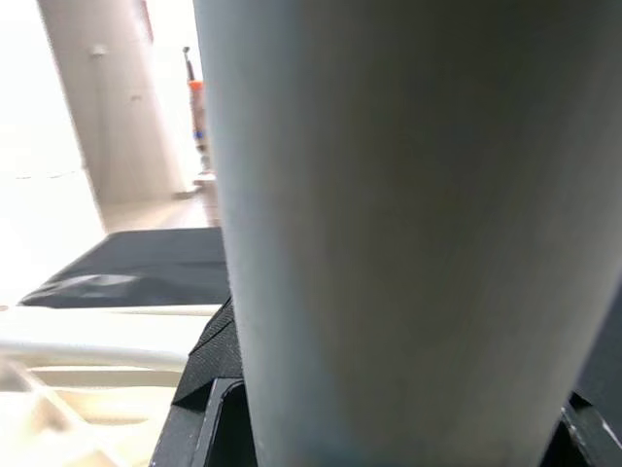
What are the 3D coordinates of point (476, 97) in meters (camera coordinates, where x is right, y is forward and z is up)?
(0.015, 0.037, 0.012)

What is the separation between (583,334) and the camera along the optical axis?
0.05 metres

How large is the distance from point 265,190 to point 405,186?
0.62 inches

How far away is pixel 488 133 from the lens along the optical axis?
0.04m

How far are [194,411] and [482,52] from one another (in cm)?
6.1

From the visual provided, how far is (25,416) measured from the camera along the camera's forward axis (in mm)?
301

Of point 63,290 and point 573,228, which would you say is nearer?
point 573,228

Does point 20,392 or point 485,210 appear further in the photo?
point 20,392

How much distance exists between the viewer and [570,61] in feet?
0.12

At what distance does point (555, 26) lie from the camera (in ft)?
0.11

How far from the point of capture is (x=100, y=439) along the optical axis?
10.96 inches

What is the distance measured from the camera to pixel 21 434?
0.29m

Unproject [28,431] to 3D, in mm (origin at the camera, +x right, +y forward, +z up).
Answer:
(-208, 289, -150)

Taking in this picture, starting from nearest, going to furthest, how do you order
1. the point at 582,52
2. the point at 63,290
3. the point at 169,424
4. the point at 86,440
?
the point at 582,52, the point at 169,424, the point at 86,440, the point at 63,290

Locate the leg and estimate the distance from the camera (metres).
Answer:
(408, 233), 0.042 metres

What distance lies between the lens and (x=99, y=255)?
0.68 meters

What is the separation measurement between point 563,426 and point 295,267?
0.05 meters
